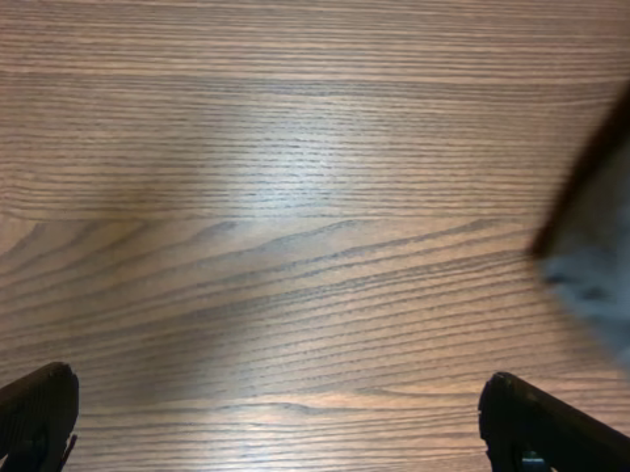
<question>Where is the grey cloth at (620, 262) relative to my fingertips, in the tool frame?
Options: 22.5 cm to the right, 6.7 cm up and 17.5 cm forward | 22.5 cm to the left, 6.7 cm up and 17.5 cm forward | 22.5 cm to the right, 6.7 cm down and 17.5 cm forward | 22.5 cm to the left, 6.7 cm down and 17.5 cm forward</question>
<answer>22.5 cm to the right, 6.7 cm down and 17.5 cm forward</answer>
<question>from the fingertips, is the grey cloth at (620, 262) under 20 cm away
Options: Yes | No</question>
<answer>No</answer>
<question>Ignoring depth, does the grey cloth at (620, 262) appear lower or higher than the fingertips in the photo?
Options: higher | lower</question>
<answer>higher</answer>
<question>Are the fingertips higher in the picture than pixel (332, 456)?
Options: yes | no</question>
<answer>yes</answer>
